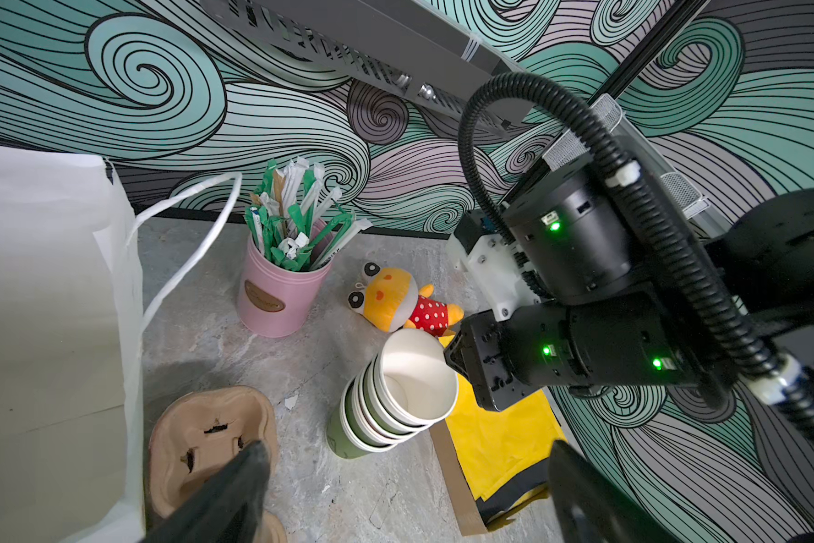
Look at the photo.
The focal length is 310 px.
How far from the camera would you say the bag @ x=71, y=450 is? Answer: 30.4cm.
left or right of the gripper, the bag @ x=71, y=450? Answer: Pretty sure it's left.
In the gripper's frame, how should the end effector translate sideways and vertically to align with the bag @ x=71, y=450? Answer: Move the gripper 33.2cm left and 19.2cm down.
